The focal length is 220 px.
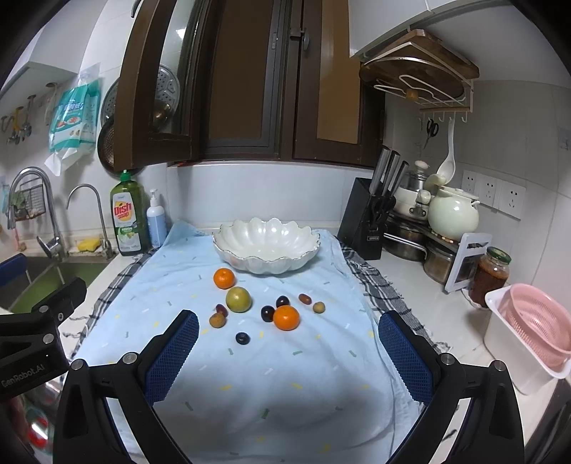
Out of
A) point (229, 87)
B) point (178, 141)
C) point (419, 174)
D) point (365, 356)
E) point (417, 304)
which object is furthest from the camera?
point (229, 87)

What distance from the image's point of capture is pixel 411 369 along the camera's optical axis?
0.232 feet

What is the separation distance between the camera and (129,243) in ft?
1.763

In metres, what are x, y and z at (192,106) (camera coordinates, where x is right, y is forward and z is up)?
(-0.284, 0.510, 0.412)

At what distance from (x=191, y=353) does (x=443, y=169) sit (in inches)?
30.31

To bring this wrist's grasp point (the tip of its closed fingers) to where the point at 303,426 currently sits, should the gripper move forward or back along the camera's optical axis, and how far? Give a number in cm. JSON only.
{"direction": "forward", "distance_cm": 6.5}

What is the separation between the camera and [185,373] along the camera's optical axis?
0.248 m

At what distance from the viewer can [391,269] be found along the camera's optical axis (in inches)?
23.13

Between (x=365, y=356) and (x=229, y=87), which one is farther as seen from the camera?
(x=229, y=87)

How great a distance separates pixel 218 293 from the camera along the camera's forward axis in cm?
43.7

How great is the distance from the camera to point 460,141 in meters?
0.490

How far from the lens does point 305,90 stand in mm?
622

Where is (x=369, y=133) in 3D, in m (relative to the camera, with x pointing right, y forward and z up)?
(0.309, 0.726, 0.430)

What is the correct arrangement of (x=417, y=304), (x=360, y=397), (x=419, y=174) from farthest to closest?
(x=419, y=174), (x=417, y=304), (x=360, y=397)

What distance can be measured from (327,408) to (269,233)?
1.766 ft

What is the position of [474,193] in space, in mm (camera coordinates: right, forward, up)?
(591, 499, 166)

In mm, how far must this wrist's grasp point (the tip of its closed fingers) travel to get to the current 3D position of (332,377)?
207

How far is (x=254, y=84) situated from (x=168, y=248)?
65.8 centimetres

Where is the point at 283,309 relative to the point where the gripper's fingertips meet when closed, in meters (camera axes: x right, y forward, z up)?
(-0.010, 0.232, -0.072)

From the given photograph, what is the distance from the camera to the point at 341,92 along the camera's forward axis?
0.658 m

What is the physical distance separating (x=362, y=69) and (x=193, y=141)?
576mm

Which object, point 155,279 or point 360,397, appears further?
point 155,279

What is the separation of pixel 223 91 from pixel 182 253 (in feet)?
1.971

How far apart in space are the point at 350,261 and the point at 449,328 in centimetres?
33.2

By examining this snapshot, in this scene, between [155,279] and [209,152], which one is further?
[209,152]

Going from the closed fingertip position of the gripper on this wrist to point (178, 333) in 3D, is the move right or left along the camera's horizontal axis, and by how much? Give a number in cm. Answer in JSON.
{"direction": "left", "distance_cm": 5.1}

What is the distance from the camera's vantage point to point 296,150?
2.323 ft
